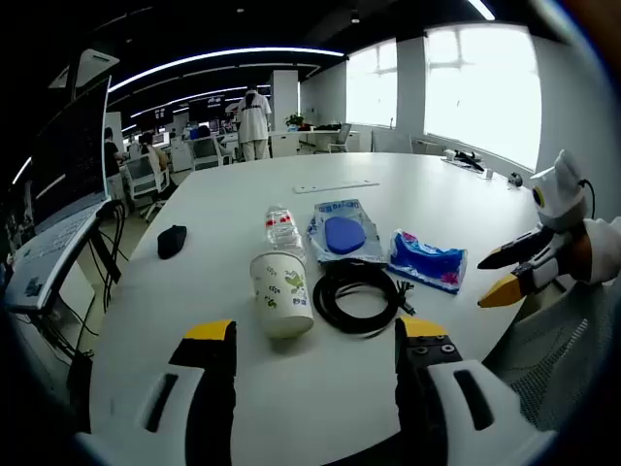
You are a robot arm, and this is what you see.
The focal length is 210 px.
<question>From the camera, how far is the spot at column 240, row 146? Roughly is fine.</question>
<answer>Approximately 2.61 m</answer>
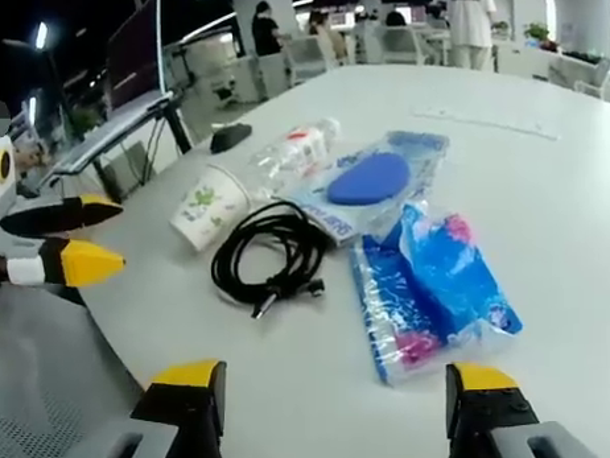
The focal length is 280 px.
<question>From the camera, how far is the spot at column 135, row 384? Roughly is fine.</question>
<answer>Approximately 0.19 m</answer>
